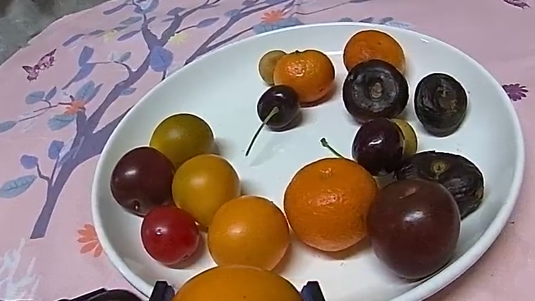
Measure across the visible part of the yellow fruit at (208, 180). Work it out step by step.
Physical size: about 3.4 cm
Opposite edges: (182, 208), (227, 161)
Apparent size = sqrt((227 - 182)^2 + (208 - 161)^2) = 65 px
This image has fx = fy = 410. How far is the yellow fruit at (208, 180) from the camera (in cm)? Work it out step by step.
Depth = focal length * physical size / apparent size = 410 * 3.4 / 65 = 21.4 cm
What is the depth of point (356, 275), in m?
0.185
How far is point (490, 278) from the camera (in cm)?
16.3
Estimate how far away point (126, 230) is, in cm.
22.6
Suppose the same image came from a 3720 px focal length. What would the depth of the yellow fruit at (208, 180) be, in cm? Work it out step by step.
Depth = focal length * physical size / apparent size = 3720 * 3.4 / 65 = 194.6 cm
